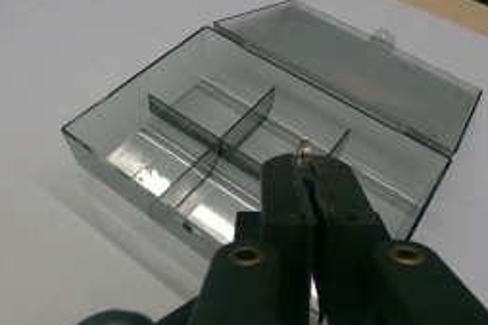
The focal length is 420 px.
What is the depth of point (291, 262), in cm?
7.9
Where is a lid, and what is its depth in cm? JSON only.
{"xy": [392, 85], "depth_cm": 33.3}
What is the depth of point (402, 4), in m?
0.404
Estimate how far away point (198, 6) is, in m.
0.373
